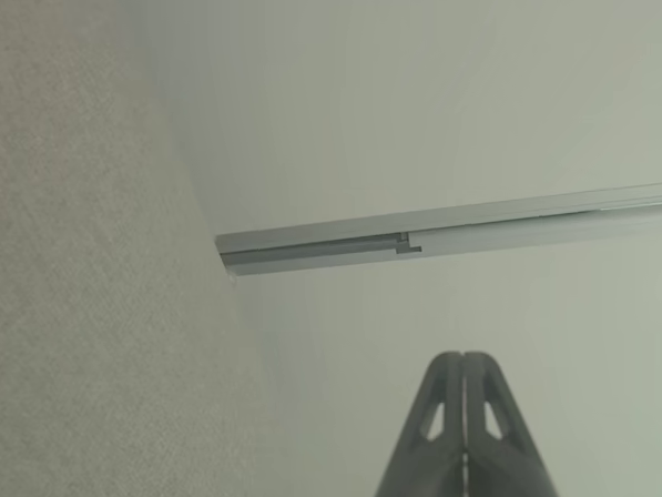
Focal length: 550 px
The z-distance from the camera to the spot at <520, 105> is 59.8 centimetres.
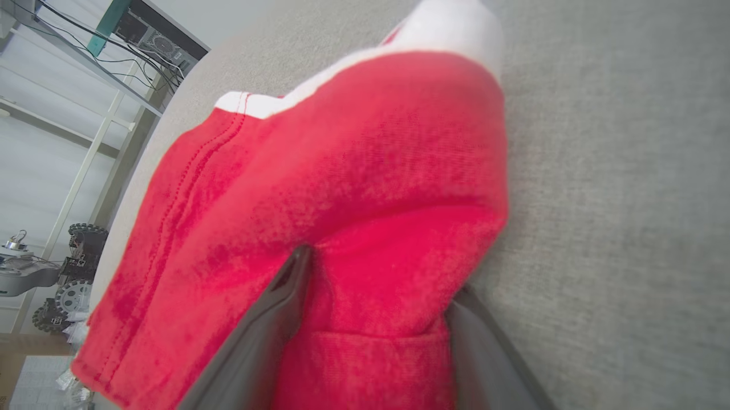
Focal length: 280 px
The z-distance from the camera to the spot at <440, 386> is 7.1 centimetres.
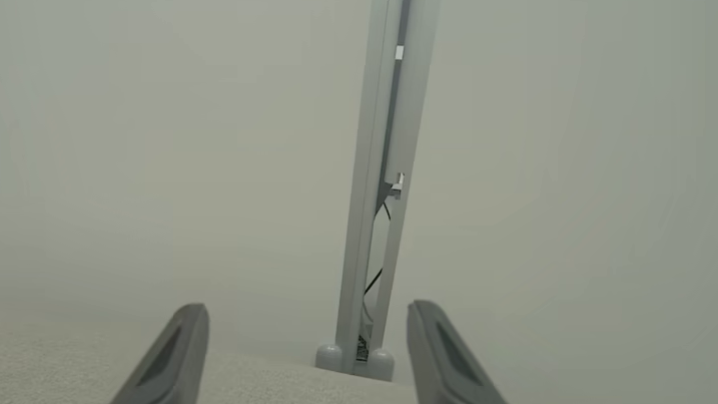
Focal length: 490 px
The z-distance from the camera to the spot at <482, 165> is 63.1 centimetres.
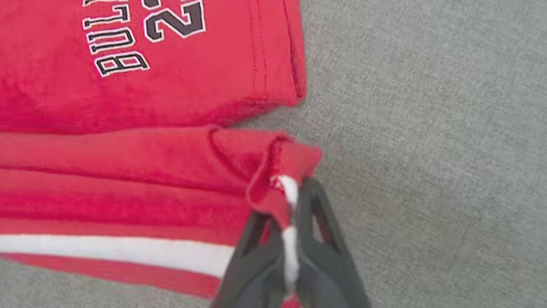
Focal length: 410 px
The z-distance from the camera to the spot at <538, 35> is 17.3 centimetres.
